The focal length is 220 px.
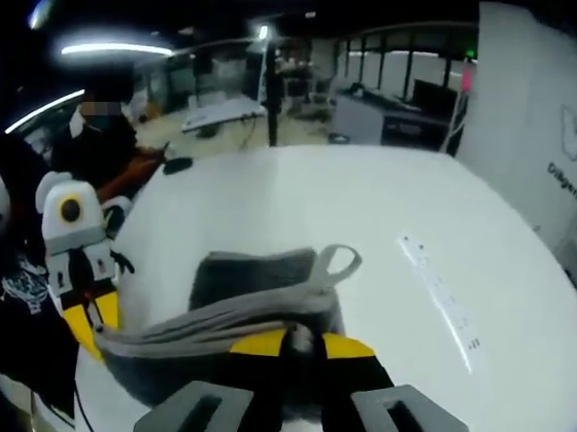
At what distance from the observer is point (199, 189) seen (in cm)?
50.2

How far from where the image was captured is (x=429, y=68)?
8.414 feet

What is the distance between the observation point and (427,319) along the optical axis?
0.236m

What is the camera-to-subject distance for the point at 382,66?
11.895ft

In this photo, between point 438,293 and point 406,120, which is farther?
point 406,120

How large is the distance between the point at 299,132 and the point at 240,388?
11.257 feet

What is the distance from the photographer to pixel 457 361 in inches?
6.88

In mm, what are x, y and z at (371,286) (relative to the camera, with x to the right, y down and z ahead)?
(120, 101, 289)

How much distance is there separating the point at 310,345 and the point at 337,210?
1.168 feet

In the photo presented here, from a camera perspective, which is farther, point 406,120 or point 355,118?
point 355,118

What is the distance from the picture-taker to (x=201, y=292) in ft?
0.895

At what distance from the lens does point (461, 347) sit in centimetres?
19.0

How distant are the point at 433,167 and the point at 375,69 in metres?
4.746

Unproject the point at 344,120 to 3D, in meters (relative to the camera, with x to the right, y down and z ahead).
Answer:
(0.689, -1.210, 2.507)

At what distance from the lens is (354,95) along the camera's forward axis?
2304 millimetres

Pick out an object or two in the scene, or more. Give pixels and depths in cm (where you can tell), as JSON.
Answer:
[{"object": "towel", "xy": [251, 275], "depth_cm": 28.8}, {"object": "person", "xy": [106, 131]}, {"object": "table", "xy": [365, 203], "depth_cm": 45.3}, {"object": "white marked strip", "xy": [437, 281], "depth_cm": 28.6}]

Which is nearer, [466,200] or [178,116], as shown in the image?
[466,200]

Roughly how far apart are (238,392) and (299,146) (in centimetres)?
71.9
